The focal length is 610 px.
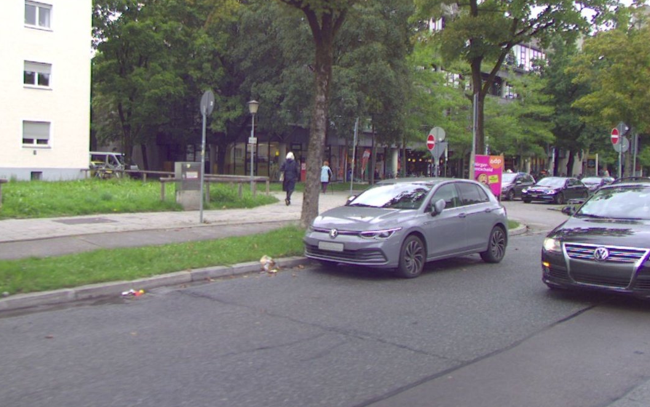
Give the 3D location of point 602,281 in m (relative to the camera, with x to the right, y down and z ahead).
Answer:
(3.12, 0.84, 7.80)

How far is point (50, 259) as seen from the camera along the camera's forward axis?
834 cm

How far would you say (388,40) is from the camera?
3332cm

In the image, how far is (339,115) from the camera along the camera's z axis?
99.7 feet

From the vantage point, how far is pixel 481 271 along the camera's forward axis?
1029cm

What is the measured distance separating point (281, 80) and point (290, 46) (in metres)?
2.97

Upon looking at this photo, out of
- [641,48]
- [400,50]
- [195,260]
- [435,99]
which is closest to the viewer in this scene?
[195,260]

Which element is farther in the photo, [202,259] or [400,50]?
[400,50]

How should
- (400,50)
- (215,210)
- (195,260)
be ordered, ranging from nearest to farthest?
(195,260) < (215,210) < (400,50)

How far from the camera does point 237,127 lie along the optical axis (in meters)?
42.9

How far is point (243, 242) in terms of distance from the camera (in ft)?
35.2

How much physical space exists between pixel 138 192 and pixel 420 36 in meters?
9.50

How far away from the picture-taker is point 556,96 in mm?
62437

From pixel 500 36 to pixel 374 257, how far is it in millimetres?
12023

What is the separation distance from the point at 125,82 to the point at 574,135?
4669 centimetres

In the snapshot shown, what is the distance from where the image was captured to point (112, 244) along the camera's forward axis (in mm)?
9898

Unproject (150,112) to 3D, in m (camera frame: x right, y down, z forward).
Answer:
(-10.40, -5.23, 35.24)

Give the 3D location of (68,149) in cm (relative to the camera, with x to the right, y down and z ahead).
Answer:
(-1336, -269, 3014)

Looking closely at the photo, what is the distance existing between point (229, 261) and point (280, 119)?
26.4m

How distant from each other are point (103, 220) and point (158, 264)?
4782mm

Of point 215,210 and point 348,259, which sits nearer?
point 348,259

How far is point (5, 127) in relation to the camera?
2739cm

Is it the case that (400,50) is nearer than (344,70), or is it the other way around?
(344,70)
